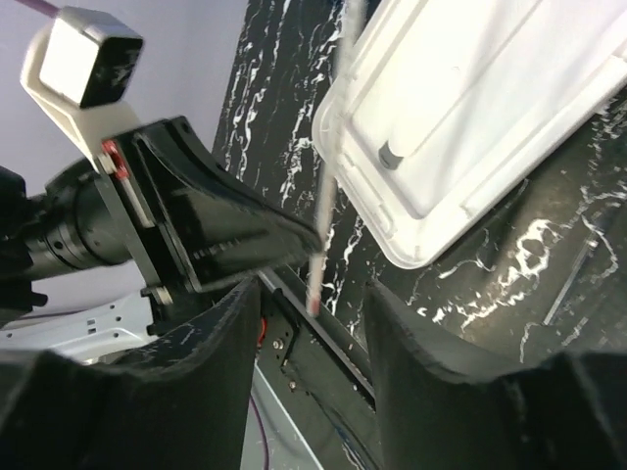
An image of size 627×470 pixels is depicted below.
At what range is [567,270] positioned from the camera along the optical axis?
0.261 m

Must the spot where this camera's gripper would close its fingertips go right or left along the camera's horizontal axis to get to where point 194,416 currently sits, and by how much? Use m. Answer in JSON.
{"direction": "left", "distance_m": 0.021}

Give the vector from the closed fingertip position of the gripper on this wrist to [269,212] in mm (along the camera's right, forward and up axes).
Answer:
(-27, 81, 35)

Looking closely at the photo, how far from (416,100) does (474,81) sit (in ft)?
0.181

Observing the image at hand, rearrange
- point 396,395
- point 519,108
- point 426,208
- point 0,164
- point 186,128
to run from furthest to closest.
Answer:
1. point 0,164
2. point 426,208
3. point 519,108
4. point 186,128
5. point 396,395

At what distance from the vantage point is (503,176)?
0.923ft

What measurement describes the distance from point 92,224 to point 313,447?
0.376 meters

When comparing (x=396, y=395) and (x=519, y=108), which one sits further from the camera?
(x=519, y=108)

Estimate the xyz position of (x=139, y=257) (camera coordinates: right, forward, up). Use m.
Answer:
(-0.101, 0.216, -0.010)

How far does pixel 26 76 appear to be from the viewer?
0.185 meters

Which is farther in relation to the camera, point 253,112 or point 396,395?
point 253,112

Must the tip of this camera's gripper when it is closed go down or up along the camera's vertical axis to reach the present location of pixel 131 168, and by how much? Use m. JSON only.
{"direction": "up", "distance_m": 0.056}

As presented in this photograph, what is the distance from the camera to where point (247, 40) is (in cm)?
58.3

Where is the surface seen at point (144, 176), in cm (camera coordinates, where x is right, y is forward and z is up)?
(-9.3, 20.6, 3.4)

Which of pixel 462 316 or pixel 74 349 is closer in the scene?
pixel 462 316

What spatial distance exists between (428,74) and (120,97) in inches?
9.93

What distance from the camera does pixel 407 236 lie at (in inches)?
13.84

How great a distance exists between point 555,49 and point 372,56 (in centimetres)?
17.0

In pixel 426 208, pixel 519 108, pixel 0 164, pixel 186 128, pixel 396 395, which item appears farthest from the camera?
pixel 0 164

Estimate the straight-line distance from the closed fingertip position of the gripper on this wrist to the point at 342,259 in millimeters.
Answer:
283

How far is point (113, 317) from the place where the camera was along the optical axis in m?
0.434

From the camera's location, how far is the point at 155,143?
201 millimetres

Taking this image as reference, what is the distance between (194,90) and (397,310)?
64.8 cm

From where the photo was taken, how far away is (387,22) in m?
0.363

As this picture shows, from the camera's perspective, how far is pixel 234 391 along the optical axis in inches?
4.08

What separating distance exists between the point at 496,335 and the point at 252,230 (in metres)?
0.208

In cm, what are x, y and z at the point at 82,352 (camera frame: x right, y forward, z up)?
(-26.2, 42.4, -12.6)
